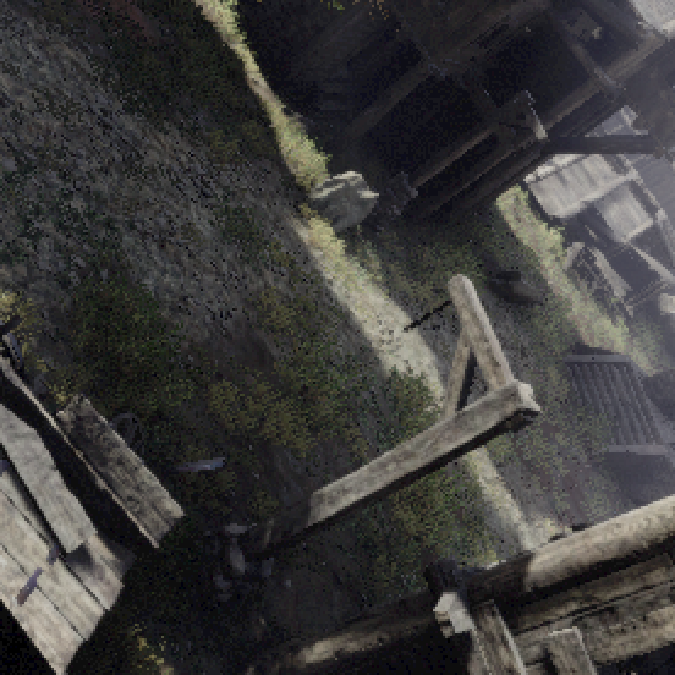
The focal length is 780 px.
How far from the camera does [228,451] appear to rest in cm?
1076

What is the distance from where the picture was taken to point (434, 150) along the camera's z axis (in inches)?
927

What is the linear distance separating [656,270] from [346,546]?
28.8m

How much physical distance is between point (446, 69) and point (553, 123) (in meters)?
3.26

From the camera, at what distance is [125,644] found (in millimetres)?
7907

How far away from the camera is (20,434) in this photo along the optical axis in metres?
6.87

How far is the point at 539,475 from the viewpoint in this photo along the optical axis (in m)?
20.5

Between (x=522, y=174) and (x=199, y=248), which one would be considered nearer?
(x=199, y=248)

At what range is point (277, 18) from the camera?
19.3m

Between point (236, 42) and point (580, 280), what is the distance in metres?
21.4

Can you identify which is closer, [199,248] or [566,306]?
[199,248]

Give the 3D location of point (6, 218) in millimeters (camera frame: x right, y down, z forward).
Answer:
(-4065, -1512, 9454)

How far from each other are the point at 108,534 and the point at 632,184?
126 ft

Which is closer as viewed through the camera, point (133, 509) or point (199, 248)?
point (133, 509)

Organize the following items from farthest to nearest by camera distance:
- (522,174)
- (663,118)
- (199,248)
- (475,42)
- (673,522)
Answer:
(522,174)
(663,118)
(475,42)
(199,248)
(673,522)

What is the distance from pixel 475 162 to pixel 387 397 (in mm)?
8505

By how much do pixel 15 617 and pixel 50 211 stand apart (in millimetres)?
5987

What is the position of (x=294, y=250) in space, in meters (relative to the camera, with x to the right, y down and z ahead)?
(-0.85, -1.84, 15.58)

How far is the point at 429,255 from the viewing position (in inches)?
859

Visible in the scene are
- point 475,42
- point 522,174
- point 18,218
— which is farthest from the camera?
point 522,174

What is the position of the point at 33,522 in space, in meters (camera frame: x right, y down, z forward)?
(-2.52, 1.46, 6.81)

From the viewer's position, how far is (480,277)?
24703mm

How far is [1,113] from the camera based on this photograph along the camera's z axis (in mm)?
10399
